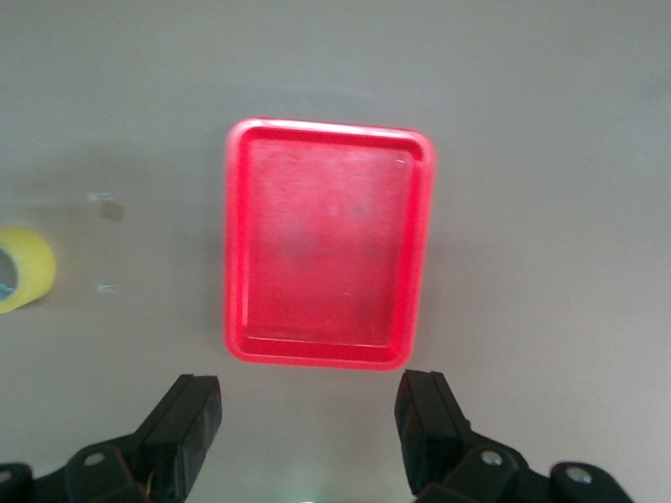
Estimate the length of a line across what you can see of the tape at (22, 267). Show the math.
Physical span ≈ 10.2 cm
Opposite edges: (28, 228), (28, 303)
Apparent span = 303 - 228 = 75 px
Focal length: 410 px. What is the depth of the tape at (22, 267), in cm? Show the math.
Distance = focal length × physical span / apparent span = 410 × 10.2 / 75 = 55.8 cm
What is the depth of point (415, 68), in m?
0.520
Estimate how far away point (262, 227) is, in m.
0.562
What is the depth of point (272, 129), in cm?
51.5
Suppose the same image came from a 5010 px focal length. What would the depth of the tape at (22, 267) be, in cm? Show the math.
Distance = focal length × physical span / apparent span = 5010 × 10.2 / 75 = 681.4 cm
